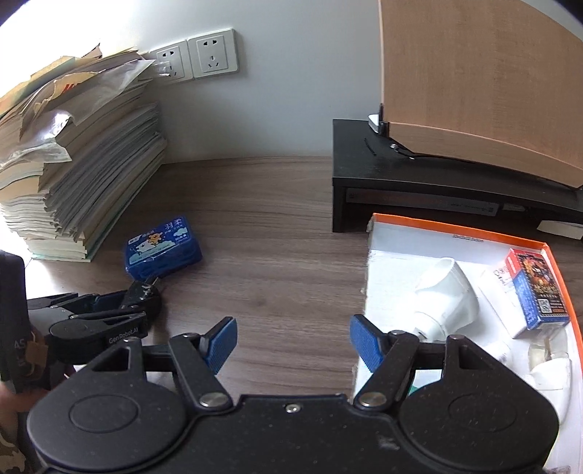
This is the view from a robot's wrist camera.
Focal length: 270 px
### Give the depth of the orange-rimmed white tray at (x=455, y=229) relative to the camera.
25.1 cm

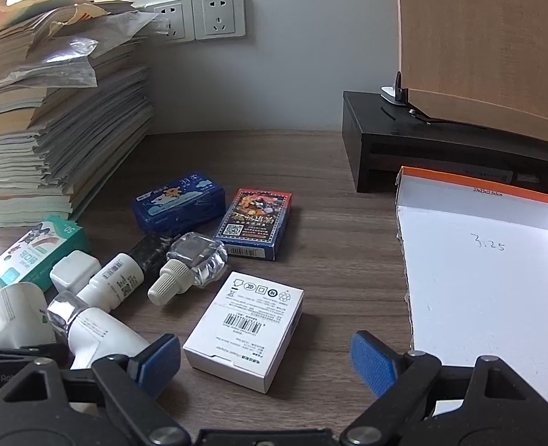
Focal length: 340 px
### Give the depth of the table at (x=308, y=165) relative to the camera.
46.0 cm

